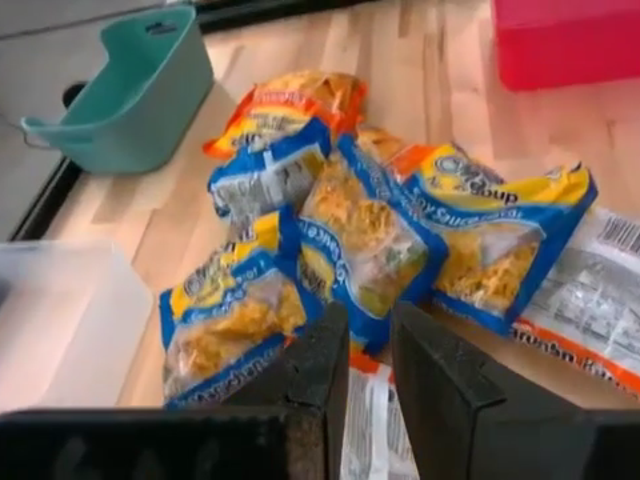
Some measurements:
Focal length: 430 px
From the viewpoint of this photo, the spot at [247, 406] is 6 cm away.
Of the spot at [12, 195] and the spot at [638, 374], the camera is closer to the spot at [638, 374].
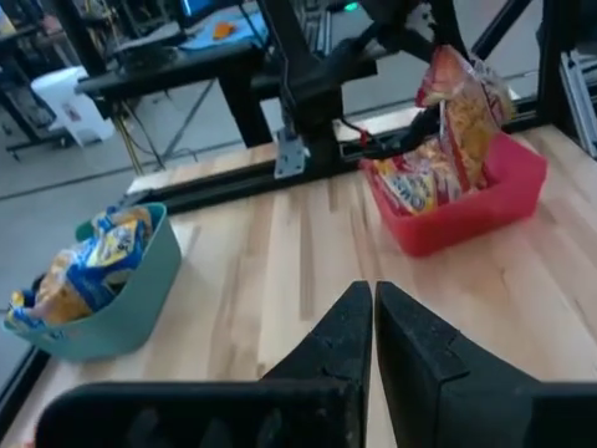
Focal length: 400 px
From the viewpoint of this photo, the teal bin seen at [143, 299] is 48 cm away.
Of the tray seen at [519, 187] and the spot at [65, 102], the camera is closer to the tray seen at [519, 187].
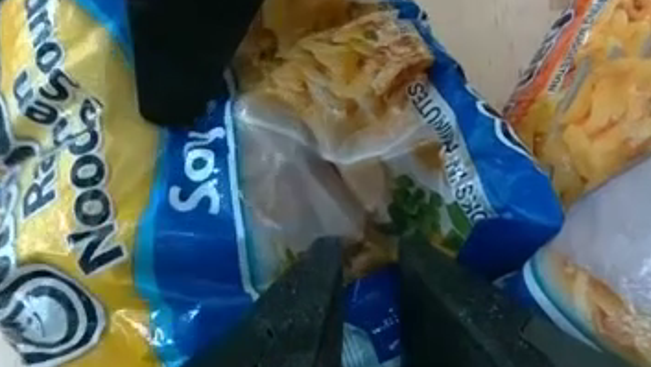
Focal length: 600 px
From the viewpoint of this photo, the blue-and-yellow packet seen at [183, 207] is 10 cm away.
